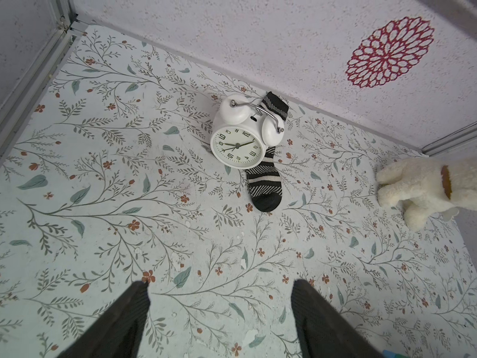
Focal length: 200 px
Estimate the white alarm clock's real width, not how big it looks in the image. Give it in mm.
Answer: 105
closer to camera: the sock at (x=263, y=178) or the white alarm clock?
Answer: white alarm clock
